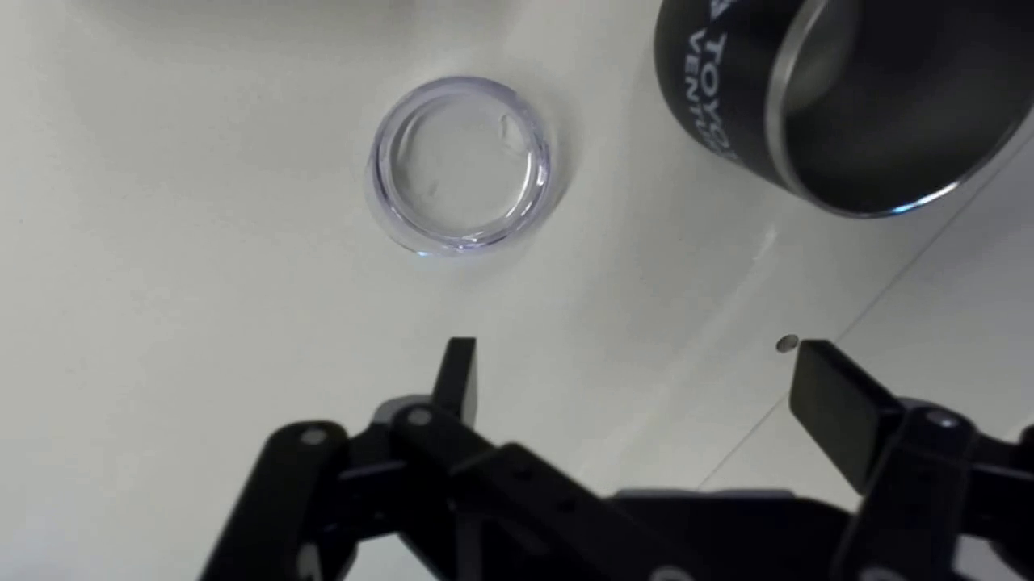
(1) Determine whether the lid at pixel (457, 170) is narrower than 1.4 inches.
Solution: no
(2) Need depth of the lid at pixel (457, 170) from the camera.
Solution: ~10.3 inches
